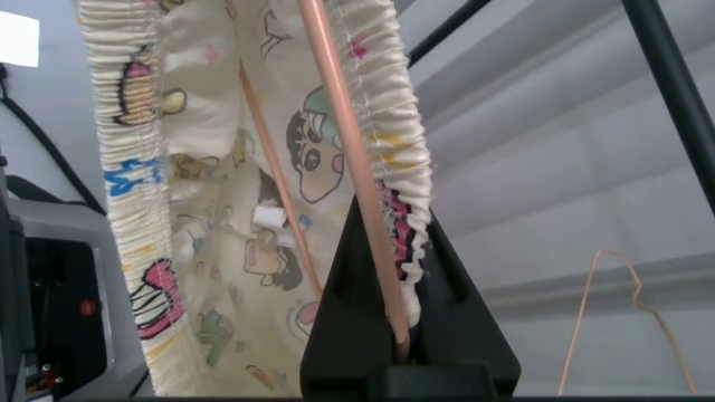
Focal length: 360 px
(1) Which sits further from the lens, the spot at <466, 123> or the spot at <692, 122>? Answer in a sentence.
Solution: Of the spot at <692, 122> and the spot at <466, 123>, the one farther from the camera is the spot at <466, 123>.
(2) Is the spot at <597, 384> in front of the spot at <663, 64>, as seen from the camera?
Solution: no
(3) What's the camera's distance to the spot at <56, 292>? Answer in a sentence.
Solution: The photo places the spot at <56, 292> at a depth of 677 mm.
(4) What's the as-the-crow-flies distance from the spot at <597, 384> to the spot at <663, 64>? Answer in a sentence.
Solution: The spot at <597, 384> and the spot at <663, 64> are 655 mm apart.
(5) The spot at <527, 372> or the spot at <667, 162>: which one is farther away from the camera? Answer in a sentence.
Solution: Of the spot at <527, 372> and the spot at <667, 162>, the camera is farther from the spot at <527, 372>.
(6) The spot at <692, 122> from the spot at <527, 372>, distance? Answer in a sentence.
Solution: Measured in 3D, the distance from the spot at <692, 122> to the spot at <527, 372> is 688 mm.
